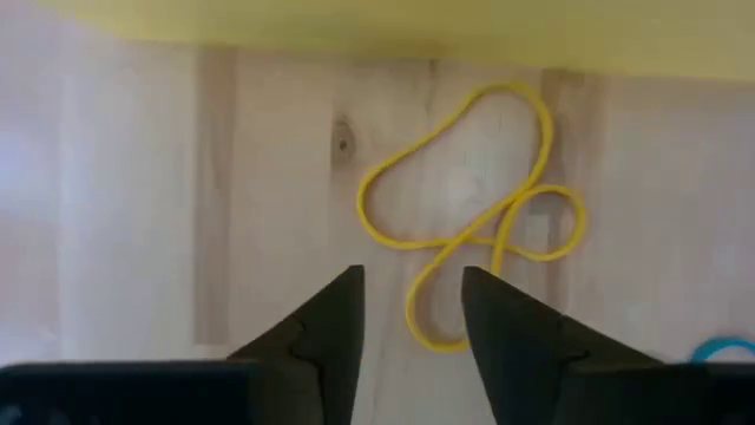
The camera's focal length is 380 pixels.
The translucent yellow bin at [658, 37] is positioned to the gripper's right.
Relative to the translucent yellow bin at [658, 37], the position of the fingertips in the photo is lower.
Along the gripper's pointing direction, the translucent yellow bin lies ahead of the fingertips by 3.6 cm.
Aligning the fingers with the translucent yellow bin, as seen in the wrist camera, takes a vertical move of 6.8 cm up.
